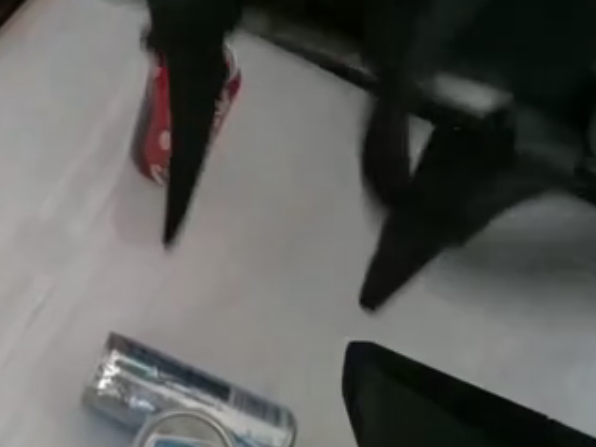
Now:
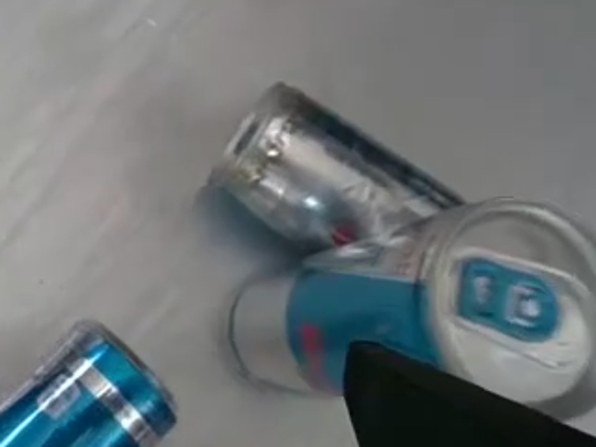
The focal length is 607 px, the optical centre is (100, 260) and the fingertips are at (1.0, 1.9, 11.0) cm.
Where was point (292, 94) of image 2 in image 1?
[120, 338]
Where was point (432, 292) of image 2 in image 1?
out of view
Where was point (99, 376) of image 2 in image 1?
out of view
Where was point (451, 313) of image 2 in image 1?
out of view
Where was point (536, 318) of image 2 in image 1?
out of view
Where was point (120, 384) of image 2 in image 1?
out of view
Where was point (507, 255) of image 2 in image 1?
[175, 436]
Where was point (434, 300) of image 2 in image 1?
out of view
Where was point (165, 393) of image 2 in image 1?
out of view
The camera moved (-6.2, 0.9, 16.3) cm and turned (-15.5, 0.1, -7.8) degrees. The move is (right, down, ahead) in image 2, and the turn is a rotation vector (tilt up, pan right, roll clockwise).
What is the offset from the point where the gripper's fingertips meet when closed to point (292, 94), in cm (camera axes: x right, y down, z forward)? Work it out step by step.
Match in image 1: (120, 338)
Lens distortion: small
Without the rotation = (120, 338) rotated by (15.5, -0.1, 7.8) degrees = (119, 175)
Disparity in x = 119 - 292 = -173 px
Pixels from centre = 119 - 100 = 19 px
Depth = (focal length * move right - pixels from centre * move ahead) / disparity = (607 * (-6.2) - 19 * 16.3) / (-173) = (-3763.4 - 309.7) / (-173) = -4073.1 / (-173) = 23.5 cm
Right of the camera = (x - centre x) * depth / focal length = (292 - 100) * 23.5 / 607 = 7.4 cm
Down from the camera = (y - centre y) * depth / focal length = (94 - 260) * 23.5 / 607 = -6.4 cm
From the fingertips = (right, down, depth) - fingertips = (7.4, -6.4, 23.5) - (1.0, 1.9, 11.0) = (6.4, -8.3, 12.5) cm
Is that point where the fingertips would close? no
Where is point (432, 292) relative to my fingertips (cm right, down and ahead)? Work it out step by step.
Match in image 1: out of view, so can't triangulate
Depth by eye ≈ 13.4 cm
Right of the camera = (x - centre x) * depth / focal length = (432 - 100) * 13.4 / 607 = 7.3 cm
Down from the camera = (y - centre y) * depth / focal length = (292 - 260) * 13.4 / 607 = 0.7 cm
From the fingertips = (right, down, depth) - fingertips = (7.3, 0.7, 13.4) - (1.0, 1.9, 11.0) = (6.3, -1.2, 2.4) cm
Is that point where the fingertips would close? no
